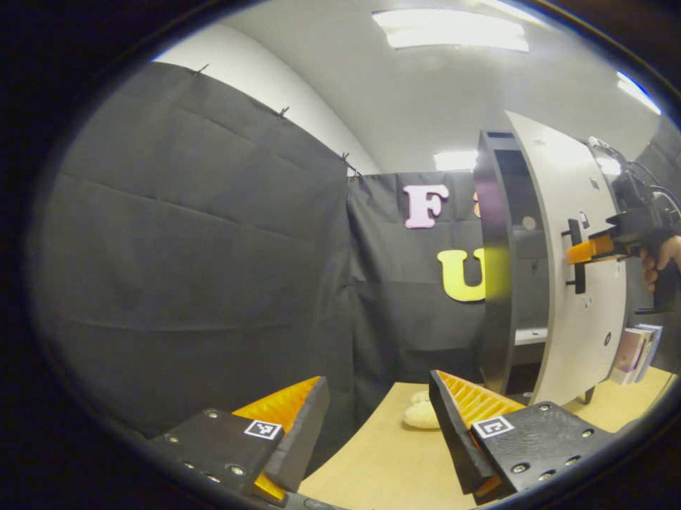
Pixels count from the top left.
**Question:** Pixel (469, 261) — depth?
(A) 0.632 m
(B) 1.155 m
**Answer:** (B)

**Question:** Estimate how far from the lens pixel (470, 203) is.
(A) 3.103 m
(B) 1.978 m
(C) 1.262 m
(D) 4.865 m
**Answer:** (C)

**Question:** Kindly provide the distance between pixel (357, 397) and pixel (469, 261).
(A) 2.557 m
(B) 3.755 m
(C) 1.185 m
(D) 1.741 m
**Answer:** (C)

